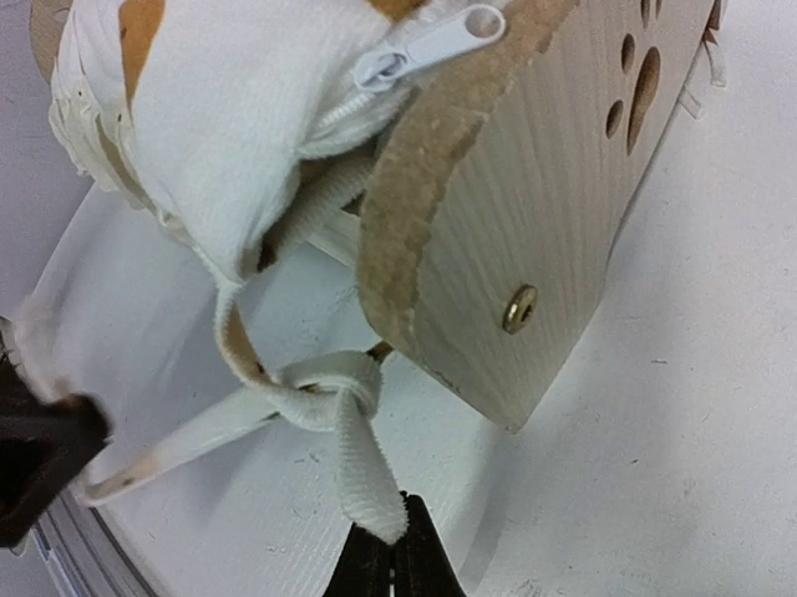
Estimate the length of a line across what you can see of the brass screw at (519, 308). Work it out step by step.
Physical span ≈ 1.2 cm
Opposite edges: (505, 330), (534, 287)
Span in pixels = √((534 - 505)² + (330 - 287)²) = 52 px
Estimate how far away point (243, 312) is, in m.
0.265
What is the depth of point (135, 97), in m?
0.074
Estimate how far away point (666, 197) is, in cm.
18.5
